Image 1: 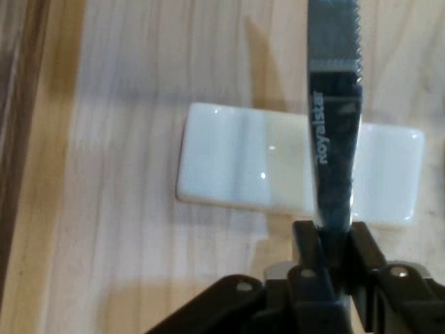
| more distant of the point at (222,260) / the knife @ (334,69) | The point at (222,260) |
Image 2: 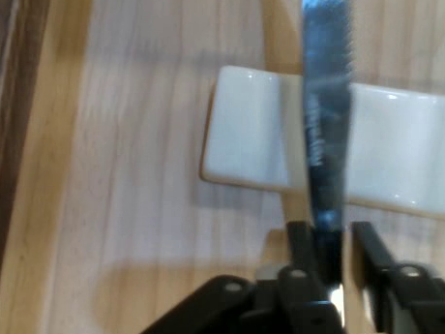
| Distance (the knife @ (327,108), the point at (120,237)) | 10.9 cm |
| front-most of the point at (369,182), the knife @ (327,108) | The knife @ (327,108) |
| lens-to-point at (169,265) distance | 23.4 cm |
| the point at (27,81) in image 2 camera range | 14.9 cm |
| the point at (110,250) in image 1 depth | 27.2 cm |
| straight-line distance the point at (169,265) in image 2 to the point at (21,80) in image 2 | 11.1 cm |
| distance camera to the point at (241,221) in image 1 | 26.9 cm |
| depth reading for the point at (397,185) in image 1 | 25.0 cm |
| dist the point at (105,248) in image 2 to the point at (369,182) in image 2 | 10.7 cm |
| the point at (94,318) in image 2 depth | 23.4 cm |
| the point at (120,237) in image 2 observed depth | 23.7 cm |
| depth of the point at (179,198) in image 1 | 26.5 cm |
